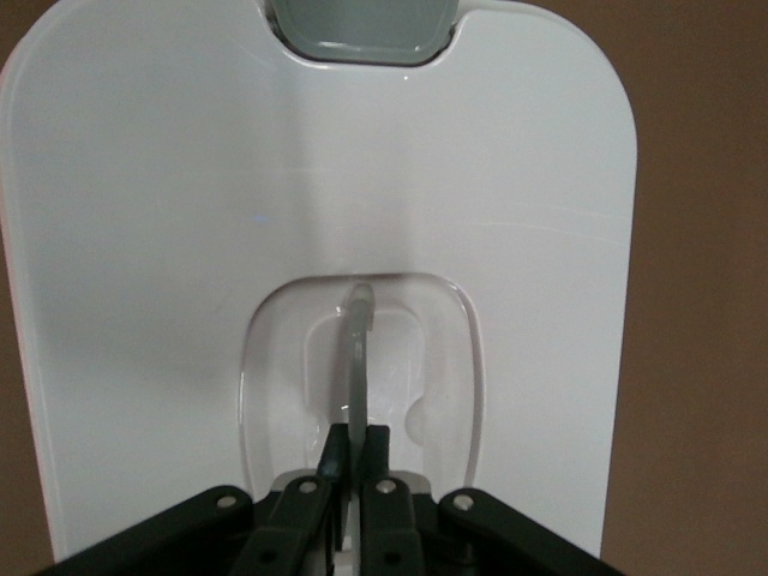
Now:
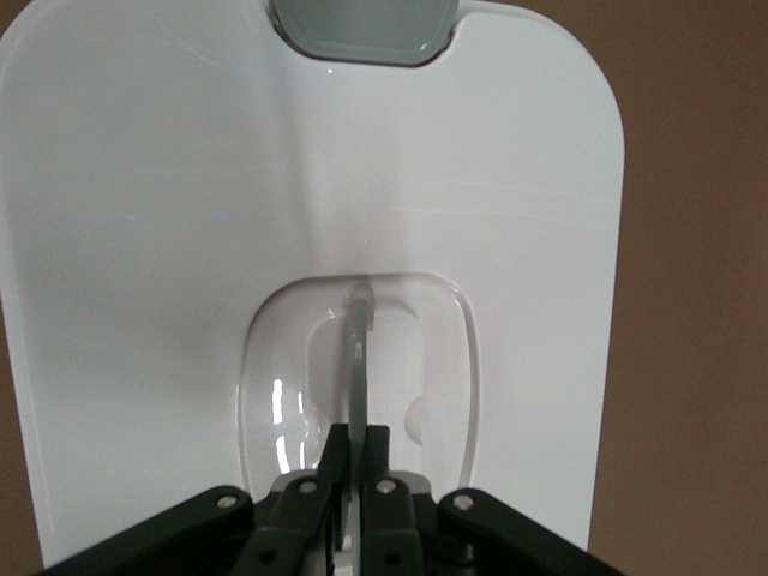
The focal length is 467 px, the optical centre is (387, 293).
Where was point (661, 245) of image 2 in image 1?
[682, 262]
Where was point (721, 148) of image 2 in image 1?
[747, 165]
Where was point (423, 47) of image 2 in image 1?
moved
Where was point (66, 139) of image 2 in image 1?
[81, 108]
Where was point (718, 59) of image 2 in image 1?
[748, 75]
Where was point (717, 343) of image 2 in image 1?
[732, 365]
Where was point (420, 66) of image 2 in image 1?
moved
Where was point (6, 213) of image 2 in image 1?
[8, 186]
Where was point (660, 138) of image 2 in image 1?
[686, 152]
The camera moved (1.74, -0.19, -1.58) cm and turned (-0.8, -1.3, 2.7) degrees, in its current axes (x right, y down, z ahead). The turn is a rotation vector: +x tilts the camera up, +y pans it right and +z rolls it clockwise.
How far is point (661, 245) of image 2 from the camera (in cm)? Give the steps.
Same point in image 1: (682, 262)
Lens distortion: small
Without the rotation = (682, 262) rotated by (0.8, 1.3, -2.7) degrees = (695, 241)
Parallax in x = 695 - 661 = 34 px
Pixels from centre = 695 - 387 = 308 px
Depth = (focal length * move right - pixels from centre * move ahead) / parallax = (467 * 1.74 - 308 * (-1.58)) / 34 = (812.58 - (-486.64)) / 34 = 1299.22 / 34 = 38.2 cm
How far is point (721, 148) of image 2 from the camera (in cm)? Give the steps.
Same point in image 1: (747, 165)
Lens distortion: small
Without the rotation = (747, 165) rotated by (0.8, 1.3, -2.7) degrees = (759, 138)
Parallax in x = 759 - 721 = 38 px
Pixels from centre = 759 - 387 = 372 px
Depth = (focal length * move right - pixels from centre * move ahead) / parallax = (467 * 1.74 - 372 * (-1.58)) / 38 = (812.58 - (-587.76)) / 38 = 1400.34 / 38 = 36.9 cm
